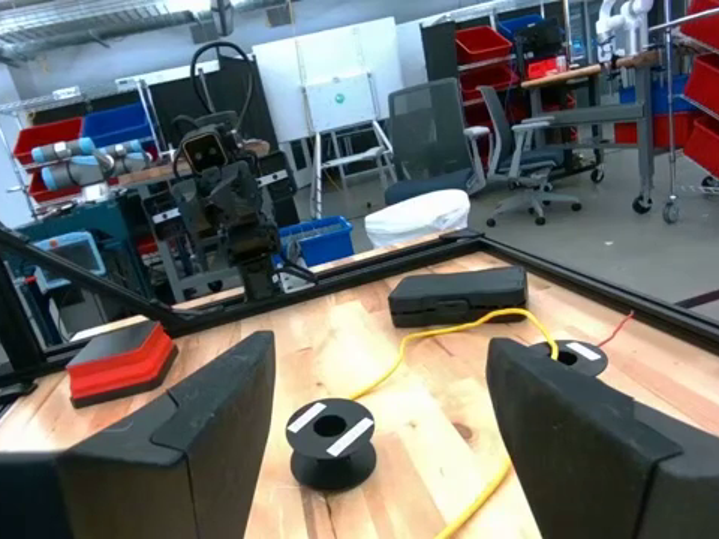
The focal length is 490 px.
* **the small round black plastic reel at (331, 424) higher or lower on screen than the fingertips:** lower
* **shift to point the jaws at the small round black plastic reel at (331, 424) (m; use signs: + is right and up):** (-0.02, -0.19)
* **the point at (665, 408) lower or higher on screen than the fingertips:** lower
